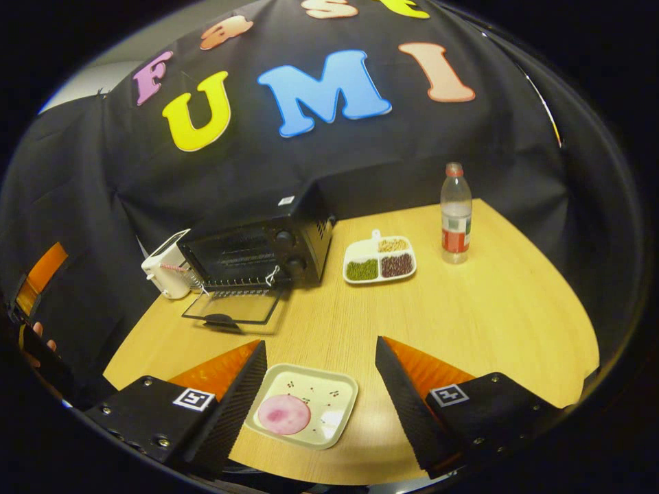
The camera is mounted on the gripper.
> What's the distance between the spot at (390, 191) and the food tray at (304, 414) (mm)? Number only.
643
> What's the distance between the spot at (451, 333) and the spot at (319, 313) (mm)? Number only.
233
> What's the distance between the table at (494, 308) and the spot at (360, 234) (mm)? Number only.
417
